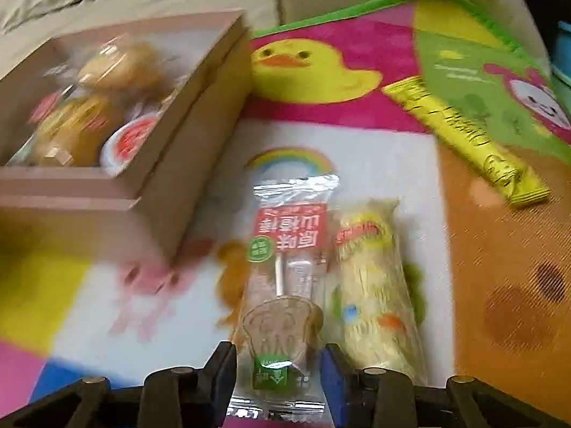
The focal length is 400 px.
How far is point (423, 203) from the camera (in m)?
0.21
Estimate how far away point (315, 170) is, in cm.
23.8
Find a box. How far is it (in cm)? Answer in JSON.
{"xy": [131, 216], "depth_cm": 16.7}
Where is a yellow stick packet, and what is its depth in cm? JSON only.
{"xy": [512, 177], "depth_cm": 19.8}
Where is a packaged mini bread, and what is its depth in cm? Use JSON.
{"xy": [380, 330], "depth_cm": 14.9}
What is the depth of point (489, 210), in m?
0.21
